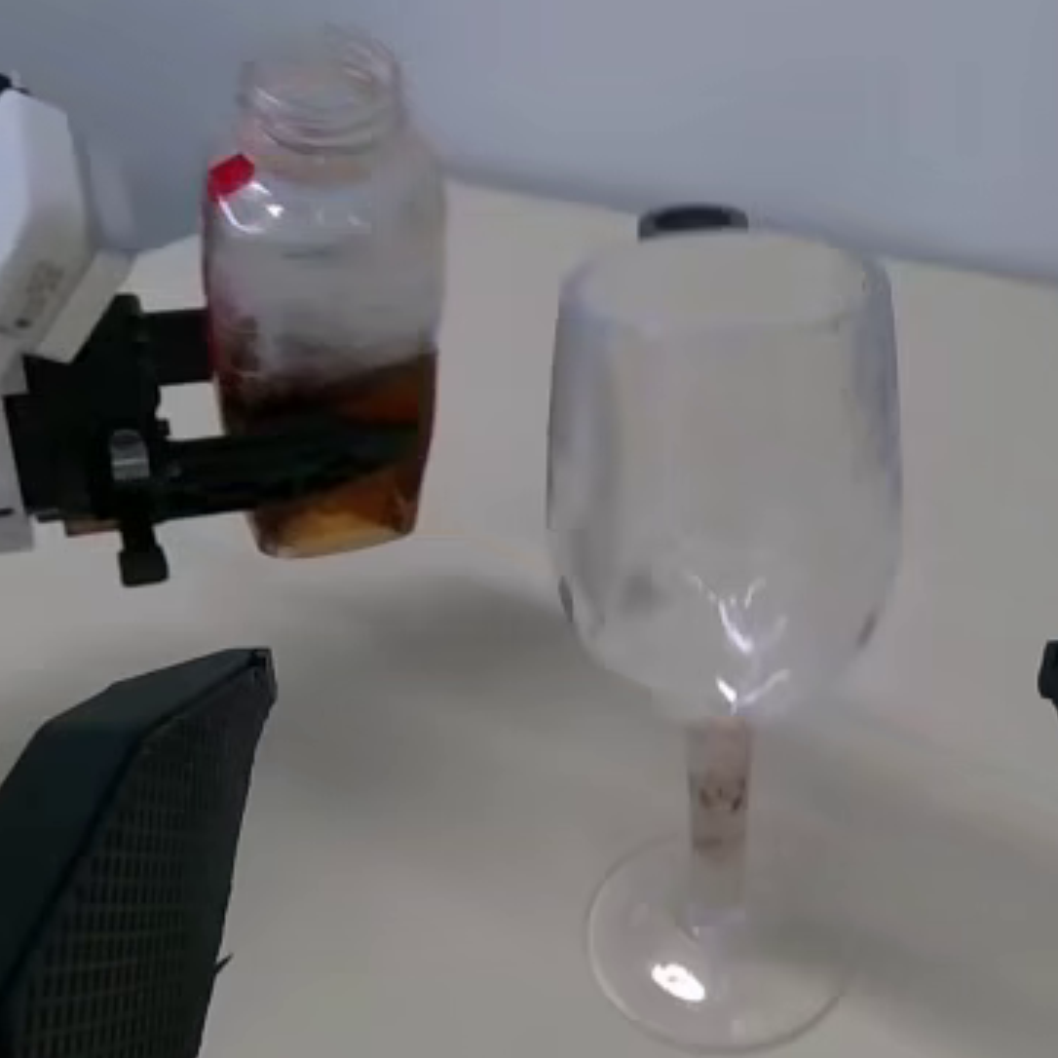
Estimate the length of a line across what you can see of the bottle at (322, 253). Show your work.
Physical span ≈ 13.6 cm
Endpoints: (322, 33), (322, 556)
Apparent span = 556 − 33 = 523 px
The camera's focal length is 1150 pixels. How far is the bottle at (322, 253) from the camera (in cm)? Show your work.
Depth = focal length × physical span ÷ apparent span = 1150 × 13.6 ÷ 523 = 29.9 cm
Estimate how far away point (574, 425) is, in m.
0.21
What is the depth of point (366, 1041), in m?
0.28
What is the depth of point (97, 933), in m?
0.07
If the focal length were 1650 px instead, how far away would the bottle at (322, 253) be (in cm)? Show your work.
Depth = focal length × physical span ÷ apparent span = 1650 × 13.6 ÷ 523 = 42.9 cm
